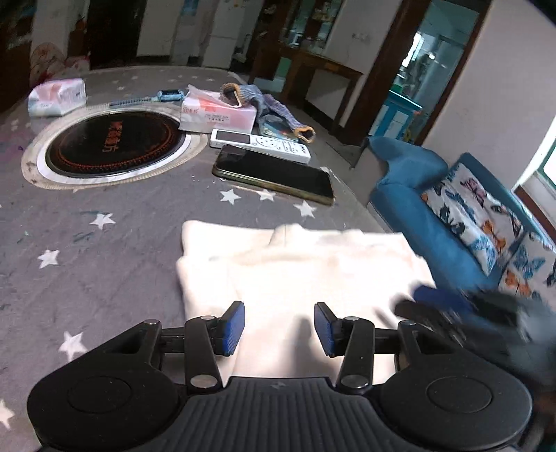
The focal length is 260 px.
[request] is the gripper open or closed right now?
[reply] it's open, with a clear gap between the two fingers.
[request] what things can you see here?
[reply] there's a white cloth, a dark phone, a white remote, a round black cooktop, a couple of pinkish packs, some bunched-up fabric and a blue sofa with patterned cushions.
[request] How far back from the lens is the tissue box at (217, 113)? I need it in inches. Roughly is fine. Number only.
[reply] 14
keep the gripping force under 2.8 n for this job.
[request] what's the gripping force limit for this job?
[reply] 2.8 n
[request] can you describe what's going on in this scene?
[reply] a black gripper with blue-tipped fingers is over a crumpled white cloth on a dark table with a star pattern. other bits and pieces are spread across the table behind the cloth. past the table there's a room with blue seating and some wooden furniture.
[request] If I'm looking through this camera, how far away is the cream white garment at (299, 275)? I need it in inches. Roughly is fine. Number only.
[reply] 8
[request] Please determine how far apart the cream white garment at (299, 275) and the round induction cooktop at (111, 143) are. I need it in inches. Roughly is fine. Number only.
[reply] 13
